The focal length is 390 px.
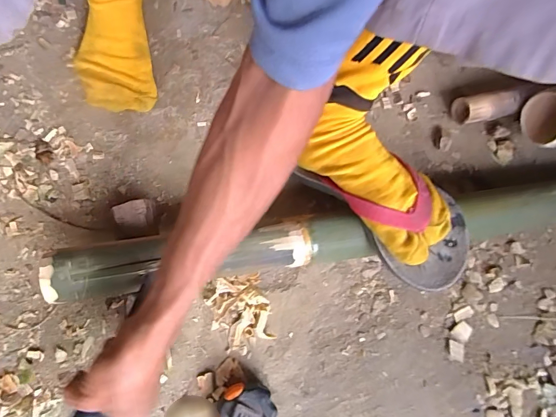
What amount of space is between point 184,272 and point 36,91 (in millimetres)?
339

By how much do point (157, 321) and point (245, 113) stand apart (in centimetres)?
15.4

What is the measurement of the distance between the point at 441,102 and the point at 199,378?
1.474ft

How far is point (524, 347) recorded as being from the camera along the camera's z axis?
461 mm

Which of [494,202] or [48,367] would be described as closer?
[48,367]

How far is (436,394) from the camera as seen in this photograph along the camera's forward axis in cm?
43.8

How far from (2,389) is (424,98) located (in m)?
0.592

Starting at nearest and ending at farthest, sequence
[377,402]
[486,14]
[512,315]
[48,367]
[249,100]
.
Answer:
[249,100]
[486,14]
[48,367]
[377,402]
[512,315]

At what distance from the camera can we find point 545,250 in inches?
19.62

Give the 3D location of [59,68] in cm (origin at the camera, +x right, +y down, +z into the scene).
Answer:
(-27.2, -17.2, 45.0)

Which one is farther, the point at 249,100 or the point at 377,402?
the point at 377,402

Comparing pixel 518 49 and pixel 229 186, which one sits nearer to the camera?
pixel 229 186

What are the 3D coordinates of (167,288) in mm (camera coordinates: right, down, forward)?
(-80, 57, 265)

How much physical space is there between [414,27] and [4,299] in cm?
46.3

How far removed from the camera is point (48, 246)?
0.401m

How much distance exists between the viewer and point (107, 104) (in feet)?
1.439

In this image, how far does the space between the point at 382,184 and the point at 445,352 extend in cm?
21.0

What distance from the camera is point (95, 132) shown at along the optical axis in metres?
0.442

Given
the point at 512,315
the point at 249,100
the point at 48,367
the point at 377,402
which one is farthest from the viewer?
the point at 512,315

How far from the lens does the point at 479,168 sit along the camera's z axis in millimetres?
518

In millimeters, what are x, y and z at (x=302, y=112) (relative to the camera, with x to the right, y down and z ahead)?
(12, -58, 243)

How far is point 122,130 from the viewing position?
0.451 metres

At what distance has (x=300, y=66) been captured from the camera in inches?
8.80
